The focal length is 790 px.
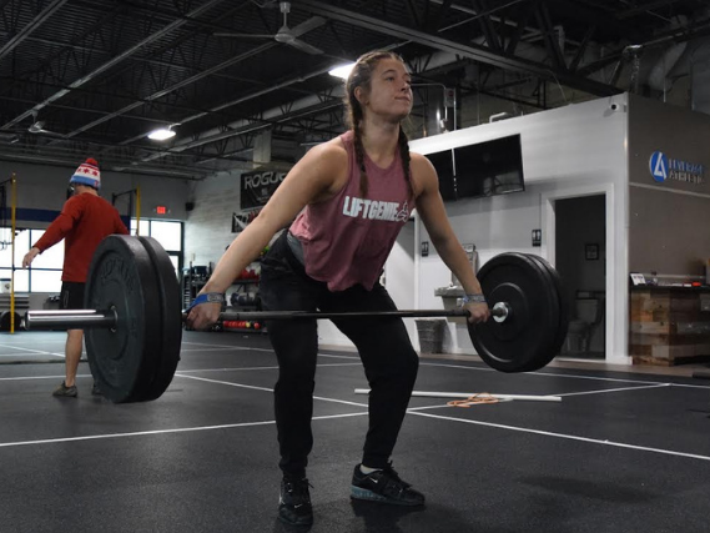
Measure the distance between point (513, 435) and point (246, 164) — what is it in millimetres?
13390

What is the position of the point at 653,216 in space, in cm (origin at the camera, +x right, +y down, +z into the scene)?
(264, -44, 716)

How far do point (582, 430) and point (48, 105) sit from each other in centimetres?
1057

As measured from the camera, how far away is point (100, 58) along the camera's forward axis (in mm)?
10008

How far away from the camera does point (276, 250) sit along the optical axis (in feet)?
6.65

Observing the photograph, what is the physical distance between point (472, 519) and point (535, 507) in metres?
0.22

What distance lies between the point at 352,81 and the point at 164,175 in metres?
15.9

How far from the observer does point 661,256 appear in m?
7.26

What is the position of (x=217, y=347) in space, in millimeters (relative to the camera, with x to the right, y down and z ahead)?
(-1564, 924, 8923)

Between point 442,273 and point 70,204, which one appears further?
point 442,273

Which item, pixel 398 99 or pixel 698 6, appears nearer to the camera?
pixel 398 99

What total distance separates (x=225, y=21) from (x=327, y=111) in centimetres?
390

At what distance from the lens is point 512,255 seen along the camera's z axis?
8.41ft

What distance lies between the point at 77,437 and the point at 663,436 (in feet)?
7.35

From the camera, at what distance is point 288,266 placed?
201 centimetres

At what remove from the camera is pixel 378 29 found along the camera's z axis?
705 centimetres

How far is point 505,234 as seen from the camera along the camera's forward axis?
7955 millimetres

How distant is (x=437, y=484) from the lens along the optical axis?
2.23 m

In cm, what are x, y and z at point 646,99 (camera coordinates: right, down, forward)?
(260, -149, 720)

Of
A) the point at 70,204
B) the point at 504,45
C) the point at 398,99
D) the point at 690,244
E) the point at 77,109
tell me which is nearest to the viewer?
the point at 398,99

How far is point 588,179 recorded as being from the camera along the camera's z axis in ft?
23.8

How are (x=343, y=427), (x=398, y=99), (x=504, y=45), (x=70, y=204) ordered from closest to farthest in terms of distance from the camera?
(x=398, y=99) → (x=343, y=427) → (x=70, y=204) → (x=504, y=45)

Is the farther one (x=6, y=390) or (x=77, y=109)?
(x=77, y=109)
